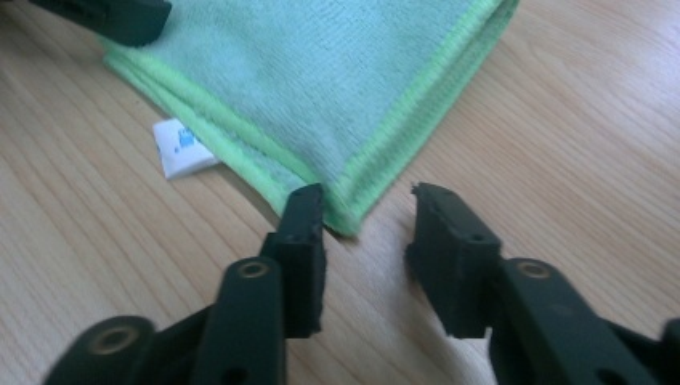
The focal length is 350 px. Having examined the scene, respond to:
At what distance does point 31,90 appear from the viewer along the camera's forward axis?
142 millimetres

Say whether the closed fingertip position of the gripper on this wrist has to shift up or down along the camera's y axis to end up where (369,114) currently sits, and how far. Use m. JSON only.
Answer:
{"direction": "up", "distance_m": 0.033}

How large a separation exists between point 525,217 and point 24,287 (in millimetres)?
162

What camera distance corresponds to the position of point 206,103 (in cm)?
12.6

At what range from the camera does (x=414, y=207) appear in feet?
0.384

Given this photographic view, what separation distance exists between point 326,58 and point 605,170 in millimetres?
106

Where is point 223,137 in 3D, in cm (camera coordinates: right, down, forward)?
(-4.1, -1.9, 12.3)

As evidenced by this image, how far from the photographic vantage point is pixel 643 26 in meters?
0.147

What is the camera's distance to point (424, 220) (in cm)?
8.6

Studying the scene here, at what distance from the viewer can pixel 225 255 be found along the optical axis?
0.366 feet

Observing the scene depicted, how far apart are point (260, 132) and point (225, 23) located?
0.050 metres

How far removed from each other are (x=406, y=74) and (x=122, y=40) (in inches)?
4.36

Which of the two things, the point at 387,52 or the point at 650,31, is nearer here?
the point at 387,52

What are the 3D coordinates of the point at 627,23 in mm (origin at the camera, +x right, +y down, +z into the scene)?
(124, -72, 148)

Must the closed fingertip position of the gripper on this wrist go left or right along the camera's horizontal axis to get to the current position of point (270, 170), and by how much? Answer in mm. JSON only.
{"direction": "left", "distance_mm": 32}

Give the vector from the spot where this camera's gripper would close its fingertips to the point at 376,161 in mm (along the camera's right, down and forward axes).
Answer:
(3, -17, 3)

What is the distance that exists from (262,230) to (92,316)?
5.7cm

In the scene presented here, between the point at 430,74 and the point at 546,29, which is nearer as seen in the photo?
the point at 430,74

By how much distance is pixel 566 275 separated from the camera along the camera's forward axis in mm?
107

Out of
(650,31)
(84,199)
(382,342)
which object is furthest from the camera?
(650,31)

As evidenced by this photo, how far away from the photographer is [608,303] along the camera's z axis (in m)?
0.103

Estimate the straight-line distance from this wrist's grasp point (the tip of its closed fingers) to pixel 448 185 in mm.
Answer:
31

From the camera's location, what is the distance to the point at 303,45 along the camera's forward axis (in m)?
0.127

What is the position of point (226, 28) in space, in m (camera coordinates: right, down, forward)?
(-0.043, -0.063, 0.134)

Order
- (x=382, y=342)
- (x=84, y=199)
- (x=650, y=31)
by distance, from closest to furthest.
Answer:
(x=382, y=342)
(x=84, y=199)
(x=650, y=31)

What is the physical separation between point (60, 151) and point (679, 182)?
22.1cm
